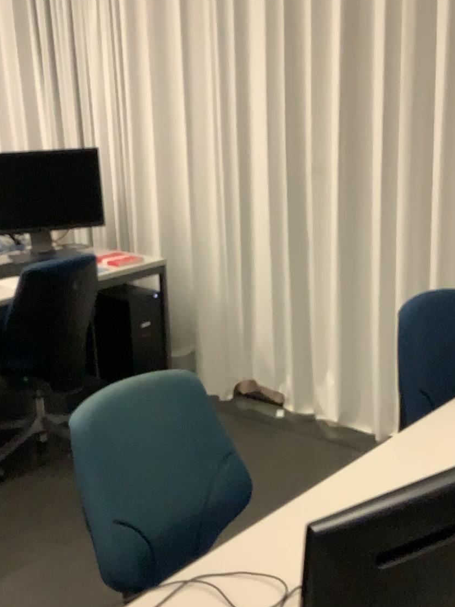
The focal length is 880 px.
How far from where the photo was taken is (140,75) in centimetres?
420

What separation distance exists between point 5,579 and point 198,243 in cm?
192

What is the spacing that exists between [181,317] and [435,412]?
7.50 feet

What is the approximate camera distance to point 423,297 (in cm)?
233

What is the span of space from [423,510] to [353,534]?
0.31 ft

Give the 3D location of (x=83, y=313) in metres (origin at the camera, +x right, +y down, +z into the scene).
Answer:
(-0.58, 0.04, 3.52)

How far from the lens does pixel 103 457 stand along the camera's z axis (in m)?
1.63

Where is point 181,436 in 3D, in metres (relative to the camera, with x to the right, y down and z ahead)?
(-0.10, 0.27, 1.81)

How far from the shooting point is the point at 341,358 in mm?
3770

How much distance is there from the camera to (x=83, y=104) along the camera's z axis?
446 cm

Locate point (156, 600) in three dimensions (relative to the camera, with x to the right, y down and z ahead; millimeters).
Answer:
(-111, 465, 1364)

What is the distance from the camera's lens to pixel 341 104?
3.49 meters

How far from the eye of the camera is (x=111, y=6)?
4.22m

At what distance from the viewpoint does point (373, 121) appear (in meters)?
3.40

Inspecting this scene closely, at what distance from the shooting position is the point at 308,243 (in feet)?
12.3
